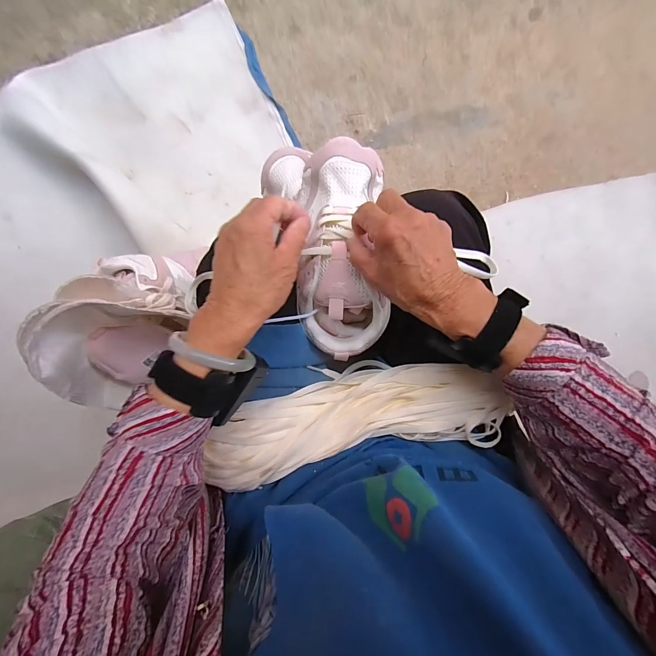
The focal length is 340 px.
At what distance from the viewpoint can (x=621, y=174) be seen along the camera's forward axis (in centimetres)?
80.0

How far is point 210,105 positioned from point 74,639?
96.5cm

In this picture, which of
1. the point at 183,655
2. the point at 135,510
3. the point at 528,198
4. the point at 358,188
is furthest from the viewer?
the point at 528,198

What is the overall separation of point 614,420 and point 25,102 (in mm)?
1231

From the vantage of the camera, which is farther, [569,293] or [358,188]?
[569,293]

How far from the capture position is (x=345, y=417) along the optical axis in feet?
1.141

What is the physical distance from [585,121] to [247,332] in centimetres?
99.9

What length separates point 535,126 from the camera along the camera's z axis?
0.800 metres

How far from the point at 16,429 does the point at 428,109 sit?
140.3 cm

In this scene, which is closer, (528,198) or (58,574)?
(58,574)

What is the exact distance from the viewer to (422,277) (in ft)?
0.894

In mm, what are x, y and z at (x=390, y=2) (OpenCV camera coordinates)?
(153, -799, 826)

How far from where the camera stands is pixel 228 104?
0.815 m

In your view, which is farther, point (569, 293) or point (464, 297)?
point (569, 293)

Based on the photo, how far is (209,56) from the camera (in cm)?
82.9

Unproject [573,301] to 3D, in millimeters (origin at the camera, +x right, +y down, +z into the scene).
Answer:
(572, -61, 784)

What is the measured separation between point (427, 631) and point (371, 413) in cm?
19.5

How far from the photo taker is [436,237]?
0.279 m

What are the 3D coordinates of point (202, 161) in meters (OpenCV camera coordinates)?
(-0.304, -0.403, 0.812)

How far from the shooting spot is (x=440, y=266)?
10.90 inches

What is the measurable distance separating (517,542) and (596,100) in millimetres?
1044

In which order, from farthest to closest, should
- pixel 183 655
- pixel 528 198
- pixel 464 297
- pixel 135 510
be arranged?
pixel 528 198 → pixel 464 297 → pixel 135 510 → pixel 183 655

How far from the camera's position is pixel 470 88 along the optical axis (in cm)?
81.3
